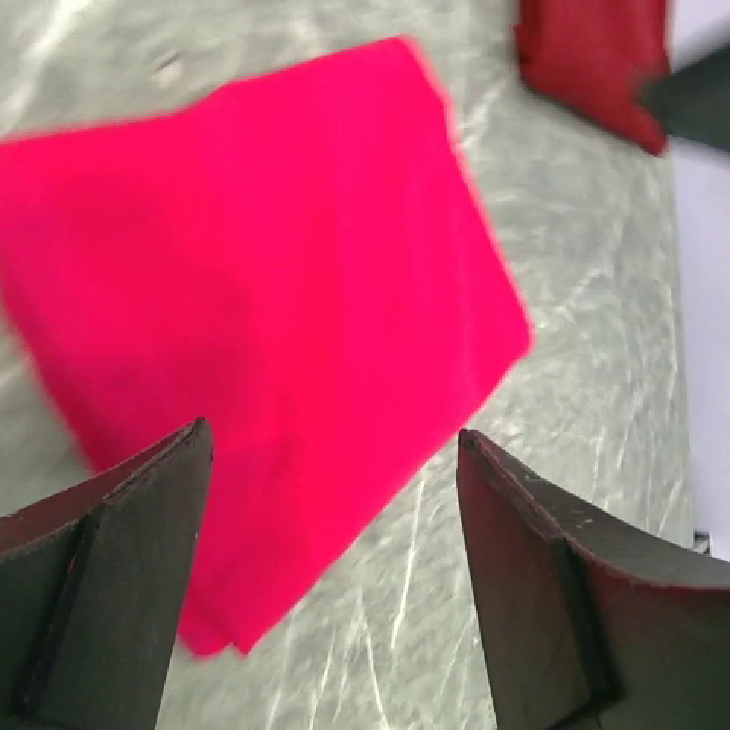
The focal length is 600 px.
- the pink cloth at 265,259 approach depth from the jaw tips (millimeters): 122
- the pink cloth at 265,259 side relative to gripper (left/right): left
